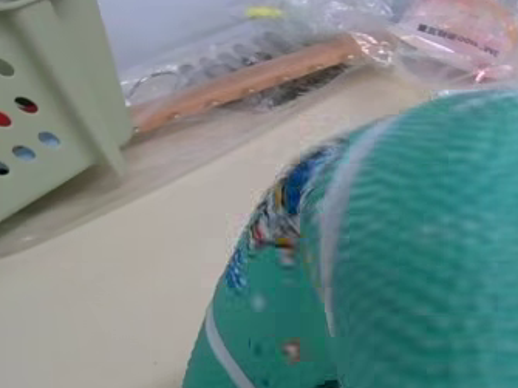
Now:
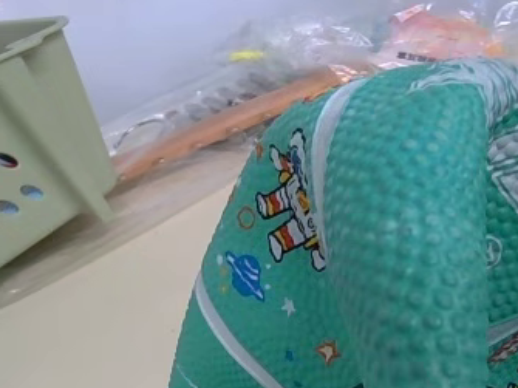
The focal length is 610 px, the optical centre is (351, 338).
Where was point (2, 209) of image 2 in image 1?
[19, 154]
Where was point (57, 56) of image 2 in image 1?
[84, 1]
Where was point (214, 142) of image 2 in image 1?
[229, 102]
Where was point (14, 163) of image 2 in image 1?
[34, 108]
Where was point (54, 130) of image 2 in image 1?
[76, 78]
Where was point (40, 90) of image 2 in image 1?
[65, 36]
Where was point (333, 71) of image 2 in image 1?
[353, 39]
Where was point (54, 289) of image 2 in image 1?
[67, 240]
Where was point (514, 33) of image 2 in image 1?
out of view
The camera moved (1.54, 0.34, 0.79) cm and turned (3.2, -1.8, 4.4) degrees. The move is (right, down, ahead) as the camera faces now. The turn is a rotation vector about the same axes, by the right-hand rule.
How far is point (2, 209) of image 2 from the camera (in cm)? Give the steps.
Match in image 1: (19, 154)
Lens distortion: too large to triangulate
Depth by eye: about 34.4 cm
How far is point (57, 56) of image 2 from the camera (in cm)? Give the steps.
Match in image 1: (84, 1)
Lens distortion: too large to triangulate
Depth by eye: about 35.1 cm
